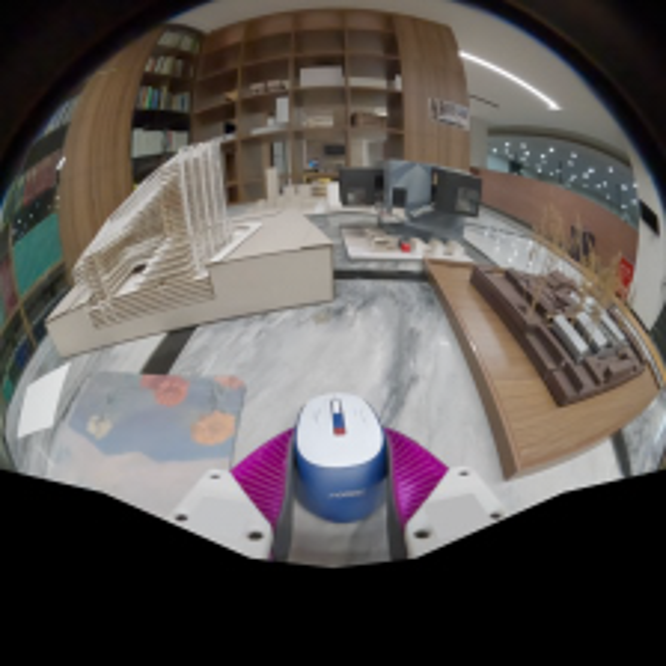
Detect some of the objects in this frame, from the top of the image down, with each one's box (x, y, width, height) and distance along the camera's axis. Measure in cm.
- white architectural model: [48, 140, 285, 217]; 27.5 cm
- computer monitor: [339, 166, 45, 39]; 53.5 cm
- computer monitor: [434, 166, 48, 51]; 41.7 cm

